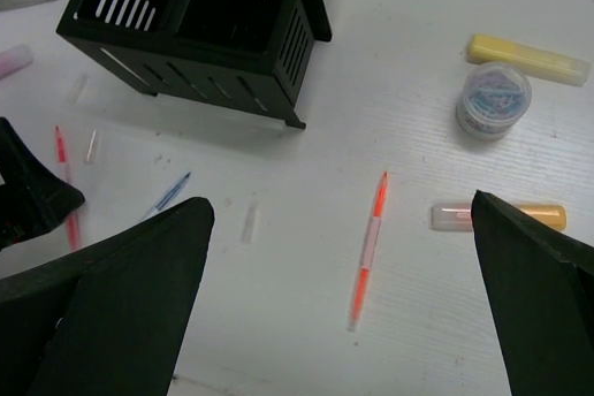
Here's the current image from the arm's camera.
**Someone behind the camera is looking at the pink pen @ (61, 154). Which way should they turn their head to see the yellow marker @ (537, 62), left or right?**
right

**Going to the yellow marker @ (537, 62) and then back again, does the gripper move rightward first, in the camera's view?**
yes

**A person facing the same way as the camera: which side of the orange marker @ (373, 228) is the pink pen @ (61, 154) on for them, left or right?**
left

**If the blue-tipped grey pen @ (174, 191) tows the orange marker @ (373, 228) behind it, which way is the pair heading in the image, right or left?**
left

